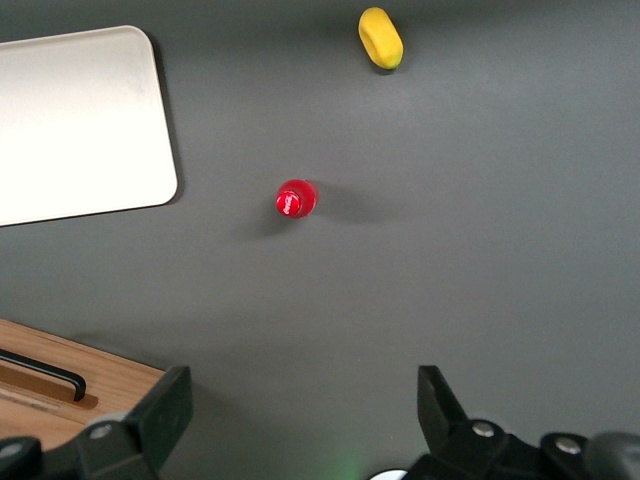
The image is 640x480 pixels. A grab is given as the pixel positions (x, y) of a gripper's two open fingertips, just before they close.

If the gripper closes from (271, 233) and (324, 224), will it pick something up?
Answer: No

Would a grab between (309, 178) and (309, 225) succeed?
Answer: No

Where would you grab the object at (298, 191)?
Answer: [[266, 204], [319, 195]]

